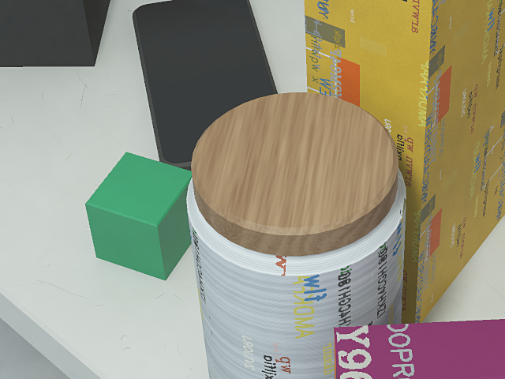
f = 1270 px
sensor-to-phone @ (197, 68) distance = 28.4 inches
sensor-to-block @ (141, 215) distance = 23.4 inches
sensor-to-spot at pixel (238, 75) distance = 28.1 inches
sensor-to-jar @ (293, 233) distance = 17.9 inches
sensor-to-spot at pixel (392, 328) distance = 18.4 inches
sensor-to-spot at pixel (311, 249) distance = 18.1 inches
